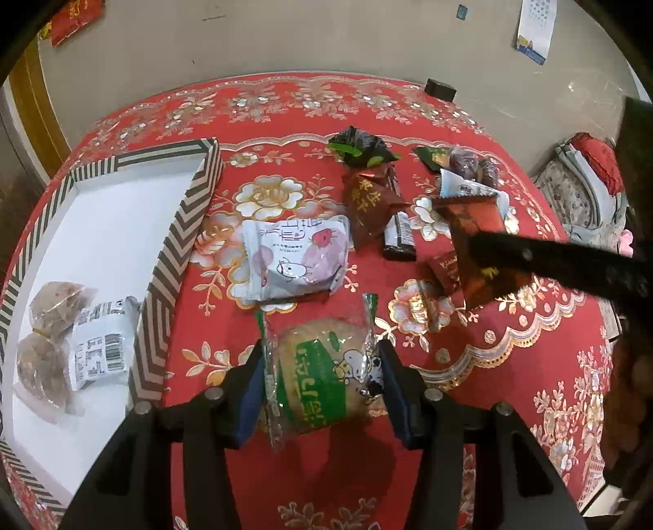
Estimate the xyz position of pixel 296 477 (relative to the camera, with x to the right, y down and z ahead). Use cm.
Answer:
(-1.5, 11.0, 10.8)

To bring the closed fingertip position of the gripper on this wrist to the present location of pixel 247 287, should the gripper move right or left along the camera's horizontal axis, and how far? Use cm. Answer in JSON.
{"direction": "left", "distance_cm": 5.0}

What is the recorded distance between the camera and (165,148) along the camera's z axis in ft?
0.578

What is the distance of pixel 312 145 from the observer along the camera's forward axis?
0.799ft

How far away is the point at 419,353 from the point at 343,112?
32.3 cm

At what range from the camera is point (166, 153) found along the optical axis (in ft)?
0.592

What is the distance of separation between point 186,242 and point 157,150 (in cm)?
11.9

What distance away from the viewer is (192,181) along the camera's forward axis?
0.484 ft

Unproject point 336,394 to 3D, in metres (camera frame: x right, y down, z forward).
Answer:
(0.005, 0.046, 0.094)

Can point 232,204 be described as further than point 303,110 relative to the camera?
No

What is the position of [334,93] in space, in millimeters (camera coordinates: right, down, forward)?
(19, -314, 334)

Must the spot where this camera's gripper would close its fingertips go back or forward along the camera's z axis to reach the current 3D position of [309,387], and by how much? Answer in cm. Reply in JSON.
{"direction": "back", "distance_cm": 3.6}

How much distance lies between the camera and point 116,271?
0.150 metres

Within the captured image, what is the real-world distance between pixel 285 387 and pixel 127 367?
9.6 centimetres

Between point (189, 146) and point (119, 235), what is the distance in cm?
10.2

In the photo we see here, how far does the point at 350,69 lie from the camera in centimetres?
42.2

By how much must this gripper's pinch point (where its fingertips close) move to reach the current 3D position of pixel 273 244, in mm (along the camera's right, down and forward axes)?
(-30, -57, 21)

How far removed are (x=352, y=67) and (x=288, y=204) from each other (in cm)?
49.1

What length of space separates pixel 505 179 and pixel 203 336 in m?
0.411

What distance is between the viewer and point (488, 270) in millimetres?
124

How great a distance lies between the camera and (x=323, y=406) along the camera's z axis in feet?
0.305

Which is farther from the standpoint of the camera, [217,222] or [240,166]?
[240,166]

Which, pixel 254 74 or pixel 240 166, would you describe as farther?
pixel 254 74

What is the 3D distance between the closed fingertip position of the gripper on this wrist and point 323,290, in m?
0.037

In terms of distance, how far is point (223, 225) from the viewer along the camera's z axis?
18.2cm

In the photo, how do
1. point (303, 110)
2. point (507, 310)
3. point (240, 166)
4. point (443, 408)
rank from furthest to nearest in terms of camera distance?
point (303, 110), point (240, 166), point (507, 310), point (443, 408)

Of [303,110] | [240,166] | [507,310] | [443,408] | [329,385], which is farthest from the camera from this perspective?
[303,110]
